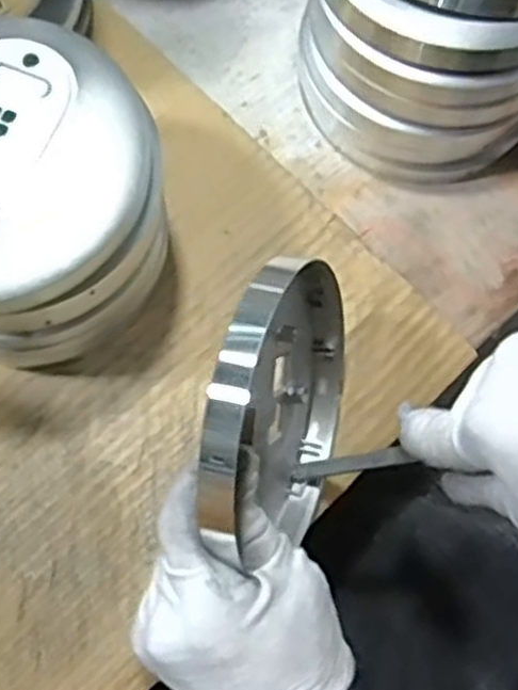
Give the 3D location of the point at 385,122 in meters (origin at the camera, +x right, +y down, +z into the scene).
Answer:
(0.066, -0.117, 0.432)

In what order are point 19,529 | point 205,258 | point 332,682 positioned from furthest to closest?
point 205,258 → point 19,529 → point 332,682

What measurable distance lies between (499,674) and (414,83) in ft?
0.998

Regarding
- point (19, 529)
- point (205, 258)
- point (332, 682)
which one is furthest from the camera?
point (205, 258)

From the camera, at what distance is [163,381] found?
0.424m

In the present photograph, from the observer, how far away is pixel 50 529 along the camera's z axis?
405mm

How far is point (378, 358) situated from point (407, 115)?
5.09 inches

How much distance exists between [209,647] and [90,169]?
7.54 inches

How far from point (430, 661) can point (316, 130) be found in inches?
11.77

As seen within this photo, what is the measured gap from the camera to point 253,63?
19.02 inches

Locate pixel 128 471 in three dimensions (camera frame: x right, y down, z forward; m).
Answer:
(-0.065, 0.063, 0.414)

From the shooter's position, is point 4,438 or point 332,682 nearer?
point 332,682

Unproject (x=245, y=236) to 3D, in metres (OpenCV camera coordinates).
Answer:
(-0.007, -0.060, 0.449)

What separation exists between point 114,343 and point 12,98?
0.453 ft

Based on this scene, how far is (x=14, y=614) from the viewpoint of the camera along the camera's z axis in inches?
15.50

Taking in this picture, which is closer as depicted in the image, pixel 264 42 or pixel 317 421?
pixel 317 421

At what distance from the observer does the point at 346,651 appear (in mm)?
347

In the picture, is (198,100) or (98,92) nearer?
(98,92)

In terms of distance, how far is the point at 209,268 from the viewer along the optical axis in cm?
44.4

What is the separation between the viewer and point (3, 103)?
13.31 inches

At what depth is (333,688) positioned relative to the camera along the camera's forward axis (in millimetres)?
334

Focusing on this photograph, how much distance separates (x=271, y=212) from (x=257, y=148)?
0.137ft

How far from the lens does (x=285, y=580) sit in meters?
0.325
